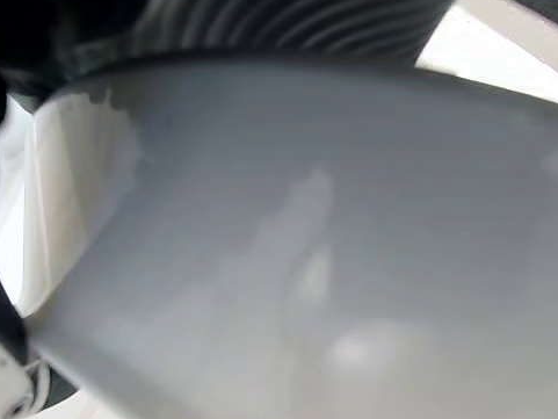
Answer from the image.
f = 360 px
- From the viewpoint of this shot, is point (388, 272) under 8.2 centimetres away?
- yes
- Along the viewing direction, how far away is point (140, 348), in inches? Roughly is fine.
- approximately 3 inches
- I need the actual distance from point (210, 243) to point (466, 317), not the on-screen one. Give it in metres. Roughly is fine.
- approximately 0.04 metres
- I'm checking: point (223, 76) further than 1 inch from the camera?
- yes
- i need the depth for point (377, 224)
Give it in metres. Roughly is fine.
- approximately 0.06 metres
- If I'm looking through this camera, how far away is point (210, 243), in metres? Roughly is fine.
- approximately 0.07 metres
